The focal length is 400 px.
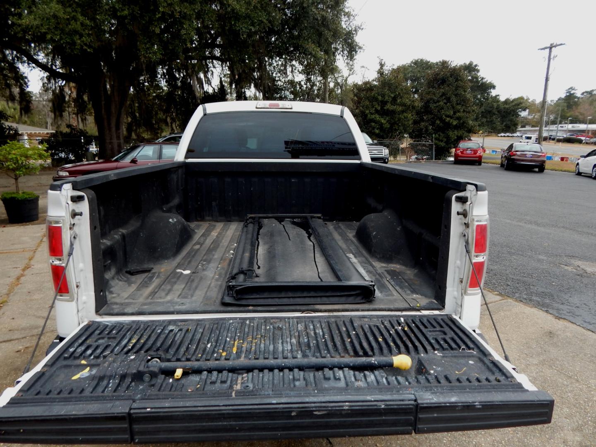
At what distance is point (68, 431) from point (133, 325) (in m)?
0.69

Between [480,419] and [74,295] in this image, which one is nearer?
[480,419]

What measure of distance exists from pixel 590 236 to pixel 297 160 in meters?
7.03

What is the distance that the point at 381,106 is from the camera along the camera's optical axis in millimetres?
30000

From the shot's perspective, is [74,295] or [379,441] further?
[379,441]

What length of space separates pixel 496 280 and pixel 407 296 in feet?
11.8

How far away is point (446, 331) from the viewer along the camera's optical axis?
7.09 feet

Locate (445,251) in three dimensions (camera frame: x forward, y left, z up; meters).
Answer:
(2.36, -0.86, -0.17)

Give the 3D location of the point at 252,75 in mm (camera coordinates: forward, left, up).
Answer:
(20562, 2335, 7575)

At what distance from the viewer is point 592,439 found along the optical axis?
2.63 metres

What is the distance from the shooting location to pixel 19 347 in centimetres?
371

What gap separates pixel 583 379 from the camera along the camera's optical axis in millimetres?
3289

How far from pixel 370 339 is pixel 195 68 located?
18274mm

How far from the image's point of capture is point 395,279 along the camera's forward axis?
2873 mm

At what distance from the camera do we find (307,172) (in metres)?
4.40

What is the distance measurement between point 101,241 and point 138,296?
42 centimetres

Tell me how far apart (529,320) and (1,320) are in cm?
559

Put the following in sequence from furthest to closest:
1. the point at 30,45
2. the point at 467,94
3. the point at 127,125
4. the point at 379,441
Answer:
the point at 467,94
the point at 127,125
the point at 30,45
the point at 379,441

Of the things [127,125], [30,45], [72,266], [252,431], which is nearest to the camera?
[252,431]

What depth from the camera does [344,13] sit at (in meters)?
19.8

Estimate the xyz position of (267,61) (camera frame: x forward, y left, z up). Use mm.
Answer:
(19891, 1523, 8002)

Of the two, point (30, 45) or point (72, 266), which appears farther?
point (30, 45)

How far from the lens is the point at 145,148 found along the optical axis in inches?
441
